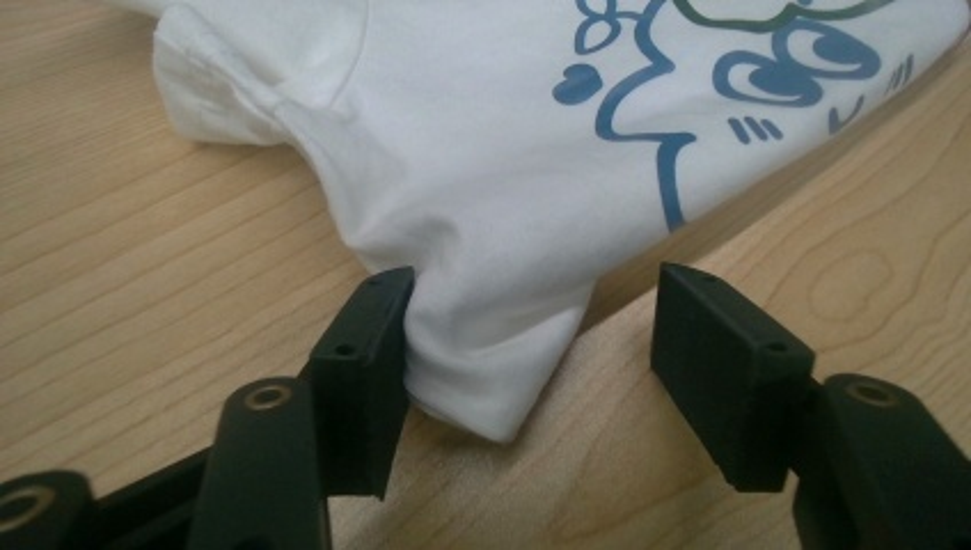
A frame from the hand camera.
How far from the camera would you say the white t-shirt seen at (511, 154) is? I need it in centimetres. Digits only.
12.2
